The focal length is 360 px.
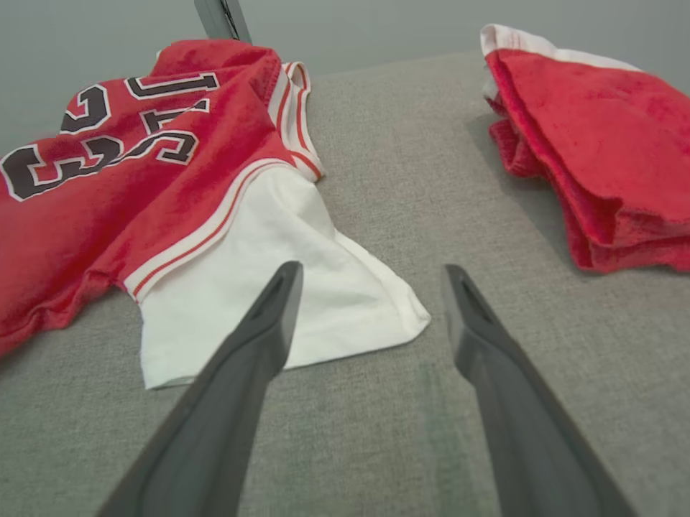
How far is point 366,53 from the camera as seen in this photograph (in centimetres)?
57.6

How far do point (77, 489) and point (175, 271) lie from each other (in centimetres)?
9.7

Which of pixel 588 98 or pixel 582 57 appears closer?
pixel 588 98

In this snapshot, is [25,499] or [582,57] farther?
[582,57]

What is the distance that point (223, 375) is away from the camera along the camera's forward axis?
72mm

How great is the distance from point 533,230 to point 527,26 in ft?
1.784

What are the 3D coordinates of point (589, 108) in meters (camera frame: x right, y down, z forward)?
(0.133, -0.082, 0.177)

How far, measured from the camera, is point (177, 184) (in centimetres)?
20.4

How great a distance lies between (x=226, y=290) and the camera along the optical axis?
0.173m

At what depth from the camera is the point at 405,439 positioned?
134 mm

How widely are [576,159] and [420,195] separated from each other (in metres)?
0.083

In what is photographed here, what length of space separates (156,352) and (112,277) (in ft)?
0.173

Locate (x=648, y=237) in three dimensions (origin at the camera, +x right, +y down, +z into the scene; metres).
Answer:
(0.131, -0.009, 0.138)

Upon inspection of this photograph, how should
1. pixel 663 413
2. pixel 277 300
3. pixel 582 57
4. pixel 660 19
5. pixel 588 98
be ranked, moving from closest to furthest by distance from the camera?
pixel 277 300 < pixel 663 413 < pixel 588 98 < pixel 582 57 < pixel 660 19

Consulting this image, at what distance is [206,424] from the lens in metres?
0.063

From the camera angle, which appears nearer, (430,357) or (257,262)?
(430,357)

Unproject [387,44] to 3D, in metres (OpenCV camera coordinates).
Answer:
(0.069, -0.353, 0.565)

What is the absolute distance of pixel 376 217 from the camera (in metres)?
0.200

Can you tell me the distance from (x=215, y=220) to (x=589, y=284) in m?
0.191

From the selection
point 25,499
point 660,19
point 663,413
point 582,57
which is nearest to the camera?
point 663,413

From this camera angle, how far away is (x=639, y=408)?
0.126 m

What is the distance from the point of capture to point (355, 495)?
127 millimetres

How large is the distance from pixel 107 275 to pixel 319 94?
0.223 metres
